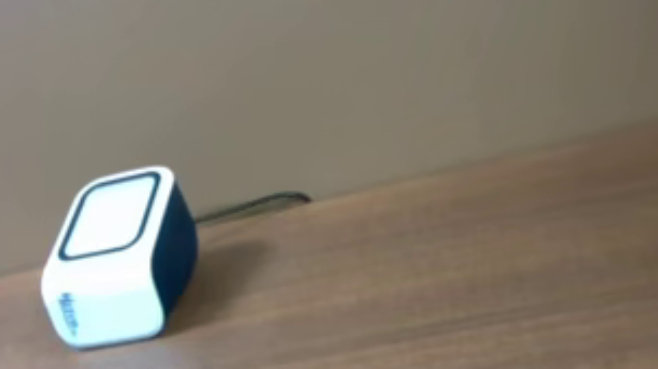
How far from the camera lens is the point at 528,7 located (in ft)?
1.84

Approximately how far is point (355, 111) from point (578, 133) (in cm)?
19.6

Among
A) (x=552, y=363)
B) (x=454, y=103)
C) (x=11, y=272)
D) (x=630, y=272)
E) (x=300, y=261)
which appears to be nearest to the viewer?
(x=552, y=363)

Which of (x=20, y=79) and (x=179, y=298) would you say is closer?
(x=179, y=298)

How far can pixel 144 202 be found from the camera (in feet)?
1.80

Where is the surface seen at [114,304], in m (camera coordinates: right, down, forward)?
(-0.150, 0.085, 0.509)

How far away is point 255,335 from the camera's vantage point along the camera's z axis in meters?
0.48

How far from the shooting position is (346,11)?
57.7 cm

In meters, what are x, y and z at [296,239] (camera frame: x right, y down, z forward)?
(-0.026, 0.046, 0.593)

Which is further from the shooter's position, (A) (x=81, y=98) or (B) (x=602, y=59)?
(A) (x=81, y=98)

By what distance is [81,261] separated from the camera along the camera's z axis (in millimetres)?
520

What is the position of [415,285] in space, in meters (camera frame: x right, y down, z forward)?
(0.060, 0.069, 0.475)

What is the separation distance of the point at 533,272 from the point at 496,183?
140 millimetres

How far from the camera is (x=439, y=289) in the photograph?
46.1 centimetres

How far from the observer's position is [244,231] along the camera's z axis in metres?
0.64

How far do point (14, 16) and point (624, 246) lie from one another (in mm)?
512

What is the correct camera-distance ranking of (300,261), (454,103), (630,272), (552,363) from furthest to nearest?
(454,103) > (300,261) > (630,272) > (552,363)

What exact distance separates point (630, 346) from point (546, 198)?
0.18 metres

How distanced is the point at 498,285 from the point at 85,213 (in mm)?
322

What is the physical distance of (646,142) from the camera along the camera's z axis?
558 millimetres

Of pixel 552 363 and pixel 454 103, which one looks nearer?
pixel 552 363

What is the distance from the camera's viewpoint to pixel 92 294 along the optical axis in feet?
1.67

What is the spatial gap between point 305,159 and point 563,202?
0.23 m
